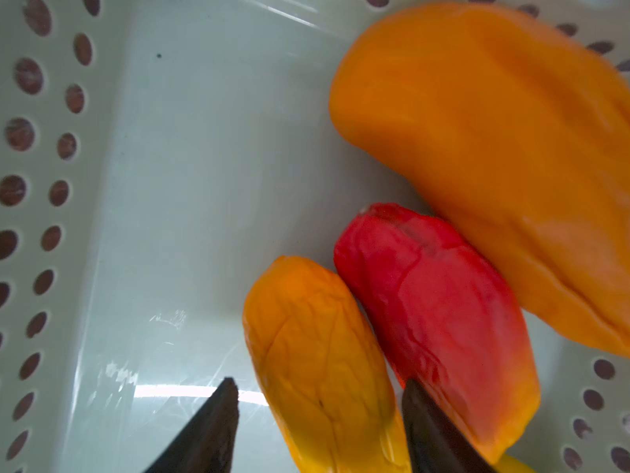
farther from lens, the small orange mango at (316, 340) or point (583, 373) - Point (583, 373)
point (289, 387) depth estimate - 3.1 in
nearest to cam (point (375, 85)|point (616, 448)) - Point (375, 85)
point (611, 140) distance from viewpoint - 2.8 in
